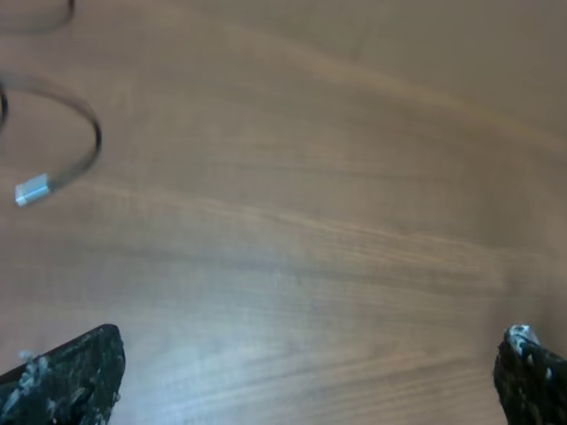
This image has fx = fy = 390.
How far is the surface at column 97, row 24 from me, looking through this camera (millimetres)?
The surface at column 97, row 24 sits about 532 mm away.
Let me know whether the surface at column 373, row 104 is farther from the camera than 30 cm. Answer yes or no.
Yes
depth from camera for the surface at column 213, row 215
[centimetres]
43.8 cm or so.
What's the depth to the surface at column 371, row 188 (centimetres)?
I'd say 55.3 cm.
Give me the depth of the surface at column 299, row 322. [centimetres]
I'd estimate 40.6 cm.
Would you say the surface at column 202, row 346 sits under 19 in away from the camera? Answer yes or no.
Yes
